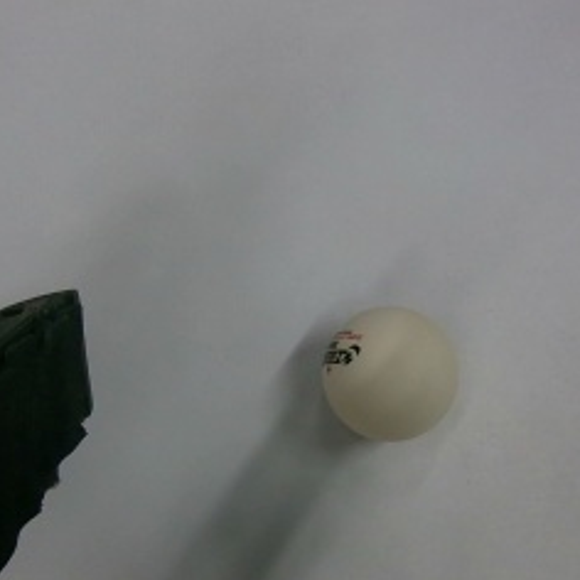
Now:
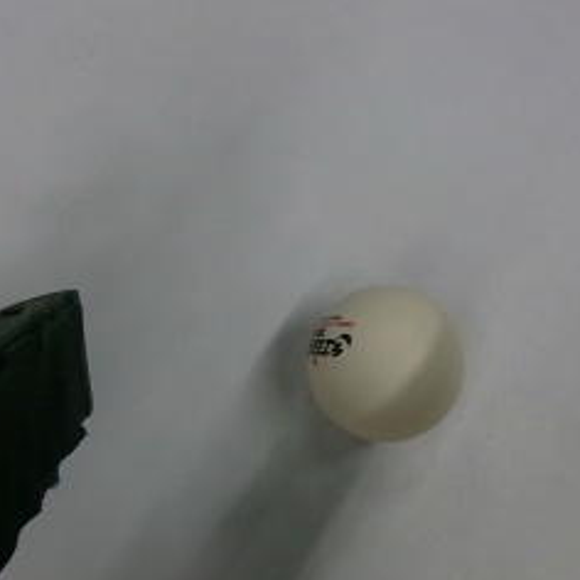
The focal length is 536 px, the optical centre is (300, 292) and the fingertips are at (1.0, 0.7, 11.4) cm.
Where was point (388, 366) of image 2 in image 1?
[392, 372]
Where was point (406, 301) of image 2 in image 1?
[409, 318]
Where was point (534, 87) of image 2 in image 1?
[524, 129]
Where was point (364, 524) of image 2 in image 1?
[370, 516]
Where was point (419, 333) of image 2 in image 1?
[419, 344]
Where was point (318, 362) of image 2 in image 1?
[331, 370]
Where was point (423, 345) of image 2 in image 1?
[424, 354]
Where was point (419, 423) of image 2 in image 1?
[420, 424]
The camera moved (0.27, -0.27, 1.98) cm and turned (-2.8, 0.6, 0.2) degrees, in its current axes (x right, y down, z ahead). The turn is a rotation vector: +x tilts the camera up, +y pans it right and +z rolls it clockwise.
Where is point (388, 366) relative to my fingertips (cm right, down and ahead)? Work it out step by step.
Match in image 1: (392, 372)
Lens distortion: small
Corrected for the turn = (392, 372) rotated by (2.8, -0.6, -0.2) degrees = (386, 345)
Disparity in y = 345 - 366 = -21 px
Pixels from centre = 345 - 292 = 53 px
Depth = (focal length * move down - pixels from centre * move ahead) / disparity = (536 * (-0.27) - 53 * 1.98) / (-21) = (-144.72 - 104.94) / (-21) = -249.66 / (-21) = 11.9 cm
Right of the camera = (x - centre x) * depth / focal length = (388 - 300) * 11.9 / 536 = 2.0 cm
Down from the camera = (y - centre y) * depth / focal length = (366 - 292) * 11.9 / 536 = 1.6 cm
Offset = (right, down, depth) - fingertips = (2.0, 1.6, 11.9) - (1.0, 0.7, 11.4) = (1.0, 0.9, 0.5) cm
Between the fingers? maybe
